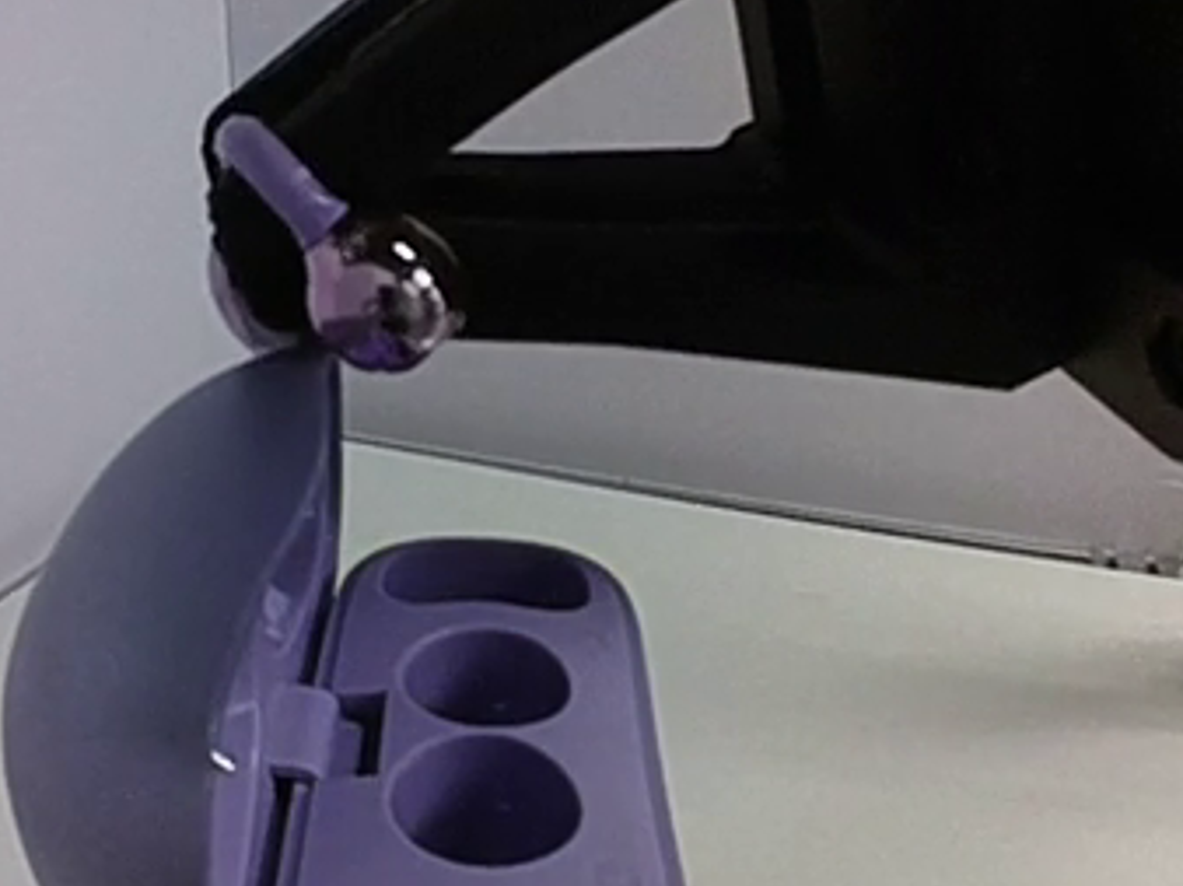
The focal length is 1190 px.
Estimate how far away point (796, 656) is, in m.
0.63
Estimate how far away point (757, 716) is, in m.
0.58
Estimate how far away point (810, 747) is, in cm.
55.0
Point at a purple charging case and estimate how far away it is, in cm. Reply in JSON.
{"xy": [355, 824], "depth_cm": 7.3}
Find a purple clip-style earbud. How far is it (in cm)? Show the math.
Location: (379, 278)
Edge pixels: (221, 130), (436, 345)
Size in the image = √((436 − 221)² + (345 − 130)²) = 304 px
Actual size ≈ 2.6 cm
Depth = focal length × actual size ÷ size in the image = 1190 × 2.6 ÷ 304 = 10.2 cm
